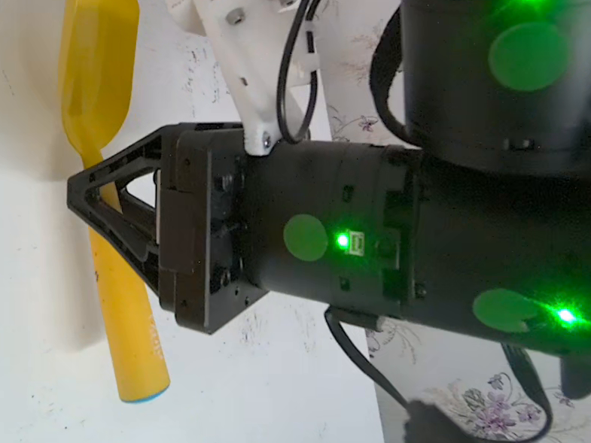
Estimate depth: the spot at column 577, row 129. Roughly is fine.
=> I'd estimate 5in.
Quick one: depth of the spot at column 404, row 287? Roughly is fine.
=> Approximately 7in.
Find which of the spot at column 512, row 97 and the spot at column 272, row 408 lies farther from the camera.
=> The spot at column 272, row 408 lies farther out.
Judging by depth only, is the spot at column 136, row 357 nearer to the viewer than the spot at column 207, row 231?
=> no
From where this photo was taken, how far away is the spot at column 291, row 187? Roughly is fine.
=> The camera is 7in from the spot at column 291, row 187.
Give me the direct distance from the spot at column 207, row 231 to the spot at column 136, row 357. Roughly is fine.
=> 4in
